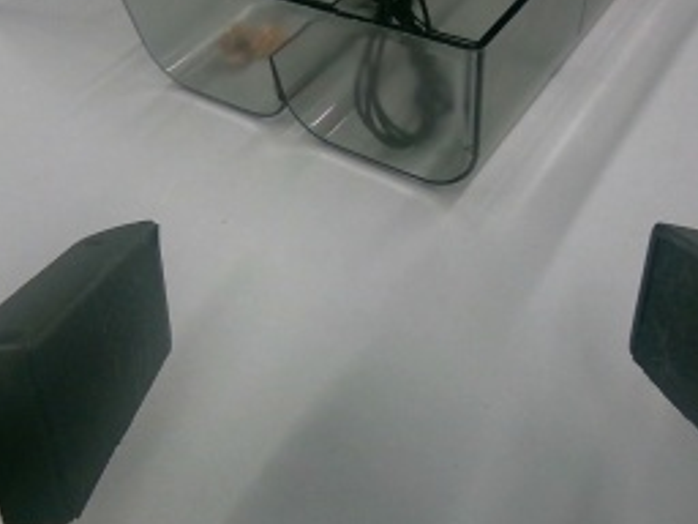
Input: How far is the box at (219,45) from me, looking through this camera?
Output: 166 millimetres.
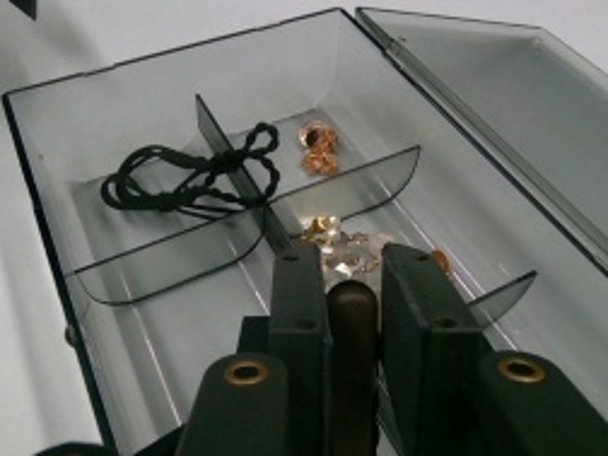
Input: How far is the surface at (107,160) from me, looking through this camera?
Output: 198 millimetres.
